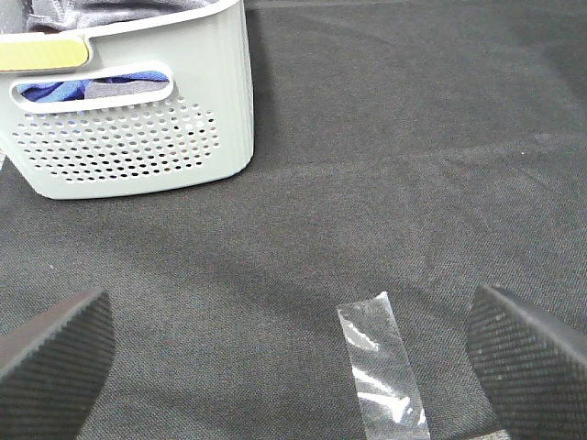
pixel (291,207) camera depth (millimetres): 452
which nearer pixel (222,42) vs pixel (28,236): pixel (222,42)
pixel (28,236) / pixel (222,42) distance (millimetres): 268
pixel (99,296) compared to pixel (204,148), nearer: pixel (99,296)
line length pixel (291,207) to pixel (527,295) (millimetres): 223
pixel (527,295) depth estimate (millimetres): 385
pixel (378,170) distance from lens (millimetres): 481
